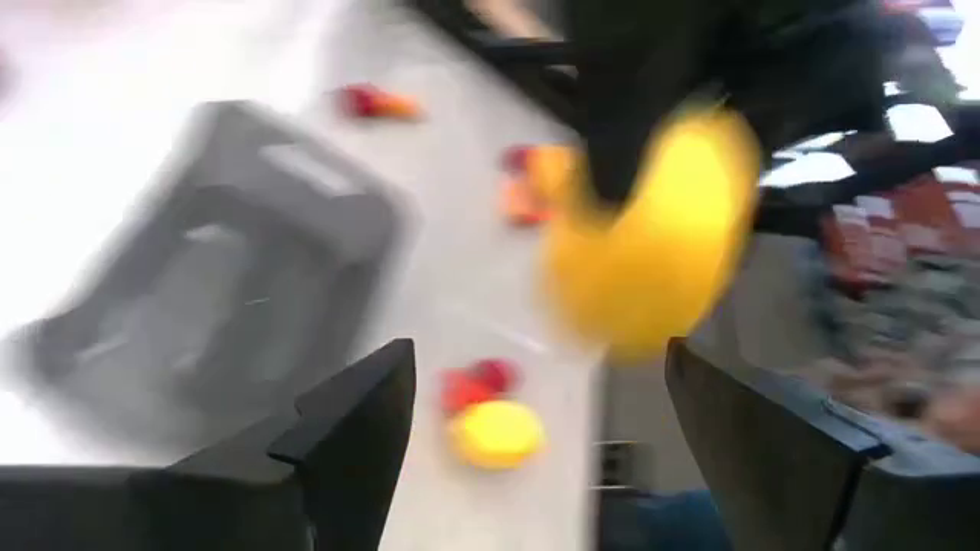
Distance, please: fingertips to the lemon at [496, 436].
I'd put it at 275 mm.
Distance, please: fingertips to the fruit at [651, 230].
I'd put it at 47 mm.
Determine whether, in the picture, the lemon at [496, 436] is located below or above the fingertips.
The lemon at [496, 436] appears below the fingertips in the picture.
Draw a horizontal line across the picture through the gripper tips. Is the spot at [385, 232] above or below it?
The spot at [385, 232] appears above the gripper tips in the picture.
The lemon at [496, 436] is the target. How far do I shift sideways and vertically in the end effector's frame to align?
You'd move 9 mm to the left and 178 mm down.
